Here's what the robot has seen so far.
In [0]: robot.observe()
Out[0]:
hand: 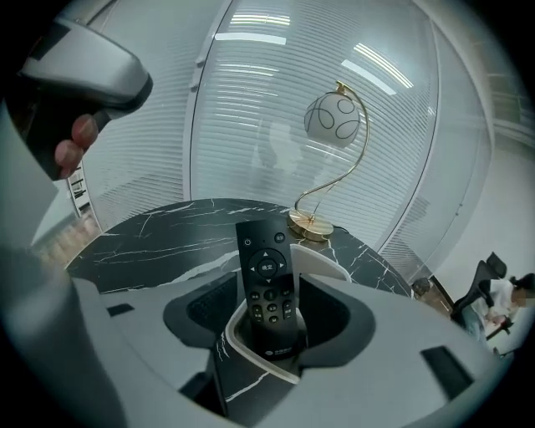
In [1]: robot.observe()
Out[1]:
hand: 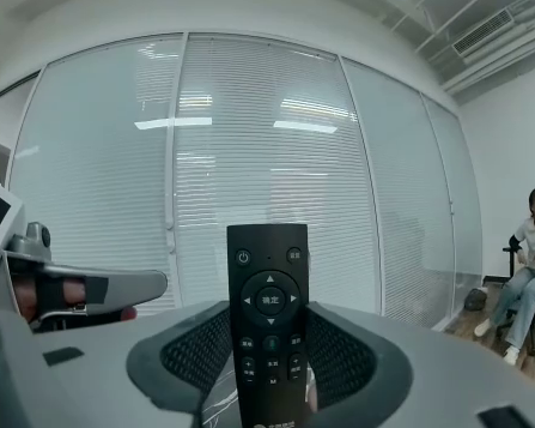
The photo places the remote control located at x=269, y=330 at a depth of 0.096m.
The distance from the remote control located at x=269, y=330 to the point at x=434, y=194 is 1.732m.
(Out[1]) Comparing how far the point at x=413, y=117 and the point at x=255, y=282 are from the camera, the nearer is the point at x=255, y=282.
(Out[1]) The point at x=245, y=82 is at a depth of 0.880m.
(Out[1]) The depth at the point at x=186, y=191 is 0.750m.
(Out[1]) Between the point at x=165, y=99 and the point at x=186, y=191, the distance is 0.509m.
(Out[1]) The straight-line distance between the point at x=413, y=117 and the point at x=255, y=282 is 1.919m.
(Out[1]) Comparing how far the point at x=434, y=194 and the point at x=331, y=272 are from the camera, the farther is the point at x=434, y=194.
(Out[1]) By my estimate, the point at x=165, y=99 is 0.759m from the camera.
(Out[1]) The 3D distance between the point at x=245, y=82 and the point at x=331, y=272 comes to 1.134m.
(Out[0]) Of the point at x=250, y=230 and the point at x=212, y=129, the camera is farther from the point at x=212, y=129.
